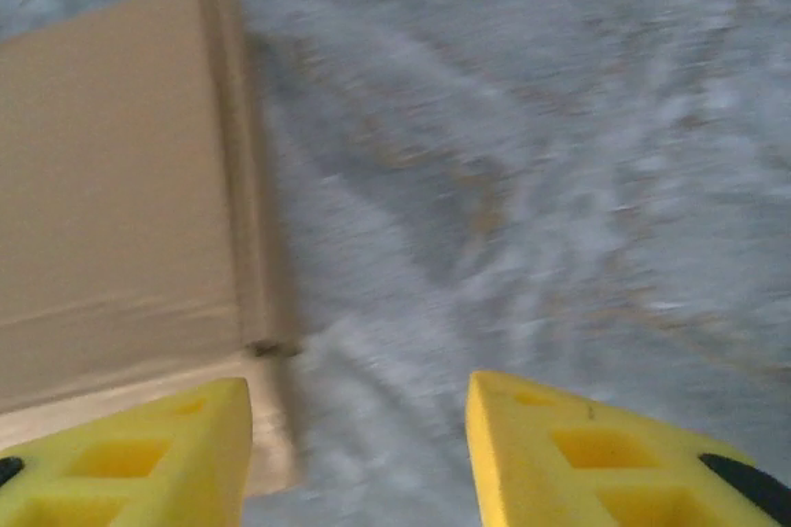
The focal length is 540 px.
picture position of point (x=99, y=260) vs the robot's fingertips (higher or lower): higher
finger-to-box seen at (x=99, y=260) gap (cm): 11.1
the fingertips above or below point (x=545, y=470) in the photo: above
